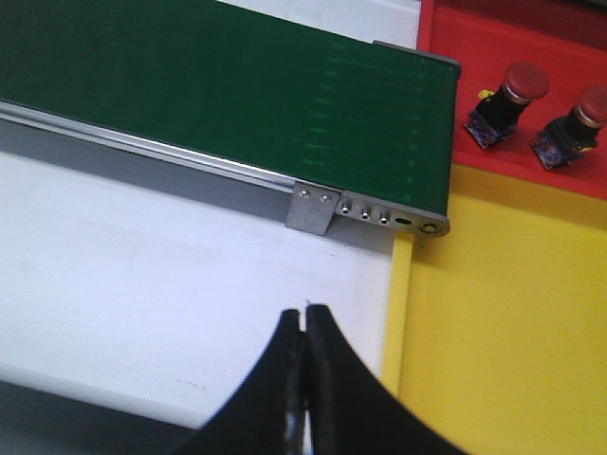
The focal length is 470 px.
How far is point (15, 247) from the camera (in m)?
0.35
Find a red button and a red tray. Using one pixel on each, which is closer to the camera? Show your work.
Red button: pixel (525, 78), depth ~ 38.8 cm
Red tray: pixel (557, 35), depth ~ 53.6 cm
Depths: 38.8 < 53.6
Answer: red button
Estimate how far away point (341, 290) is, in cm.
36.4
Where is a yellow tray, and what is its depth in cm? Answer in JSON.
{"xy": [496, 357], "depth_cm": 35.4}
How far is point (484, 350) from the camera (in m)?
0.36
